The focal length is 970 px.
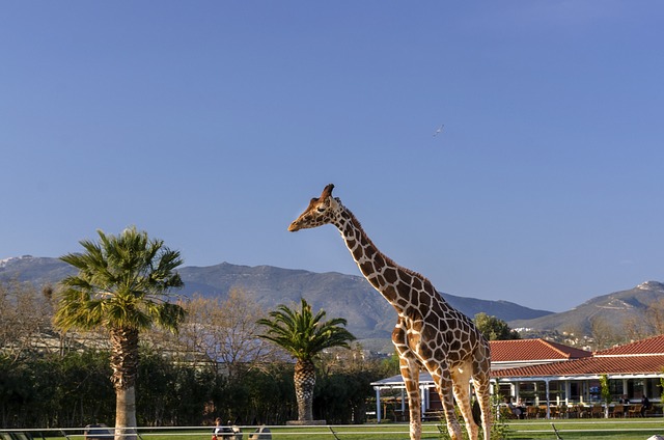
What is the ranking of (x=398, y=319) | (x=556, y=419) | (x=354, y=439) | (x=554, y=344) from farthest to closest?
(x=554, y=344), (x=556, y=419), (x=354, y=439), (x=398, y=319)

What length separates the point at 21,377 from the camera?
44.7 meters

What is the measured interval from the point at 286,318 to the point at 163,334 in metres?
15.1

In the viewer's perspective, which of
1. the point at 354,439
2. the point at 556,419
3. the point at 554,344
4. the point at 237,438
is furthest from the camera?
the point at 554,344

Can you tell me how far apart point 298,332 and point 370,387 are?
14.8m

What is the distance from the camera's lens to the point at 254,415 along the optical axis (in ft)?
188

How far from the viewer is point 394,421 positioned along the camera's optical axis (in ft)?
194

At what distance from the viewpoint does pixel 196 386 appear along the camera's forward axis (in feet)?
173

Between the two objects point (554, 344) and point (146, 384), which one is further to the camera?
point (554, 344)

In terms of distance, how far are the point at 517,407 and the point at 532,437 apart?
20561 millimetres

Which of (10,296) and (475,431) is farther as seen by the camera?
(10,296)

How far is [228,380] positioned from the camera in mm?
57125

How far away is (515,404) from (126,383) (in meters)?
26.0

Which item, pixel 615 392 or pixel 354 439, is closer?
pixel 354 439

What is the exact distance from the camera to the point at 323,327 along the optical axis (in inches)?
2039

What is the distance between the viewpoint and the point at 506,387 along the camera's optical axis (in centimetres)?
6650

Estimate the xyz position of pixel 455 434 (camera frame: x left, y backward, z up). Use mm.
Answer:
(-1996, -15680, -3448)

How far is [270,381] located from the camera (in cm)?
5706

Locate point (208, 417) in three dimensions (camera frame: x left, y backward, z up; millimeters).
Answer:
(6889, -54125, -10981)

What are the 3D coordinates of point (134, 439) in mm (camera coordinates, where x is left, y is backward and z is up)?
(7038, -34688, -7814)

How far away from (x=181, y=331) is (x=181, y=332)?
0.15 metres

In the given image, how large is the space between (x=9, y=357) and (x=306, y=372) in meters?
14.7

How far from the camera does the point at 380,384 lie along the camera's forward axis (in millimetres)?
57594
